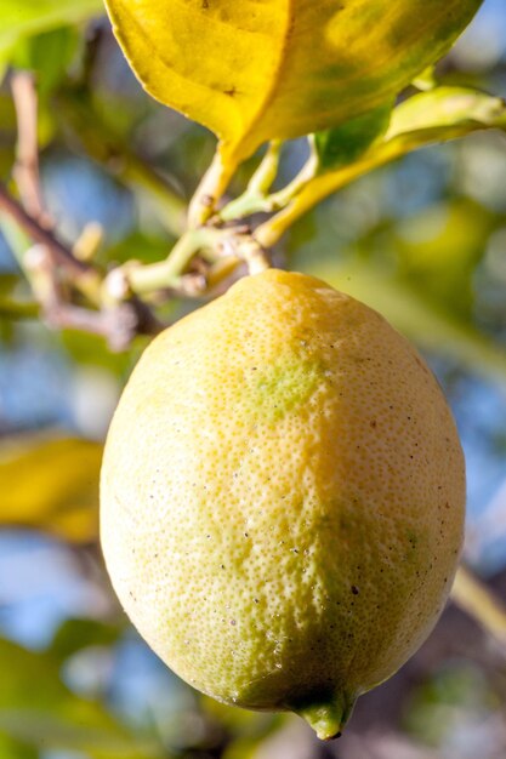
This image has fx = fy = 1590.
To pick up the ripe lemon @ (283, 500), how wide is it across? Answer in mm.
roughly 62 mm
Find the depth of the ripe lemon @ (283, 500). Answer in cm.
It's 27.0 cm away.
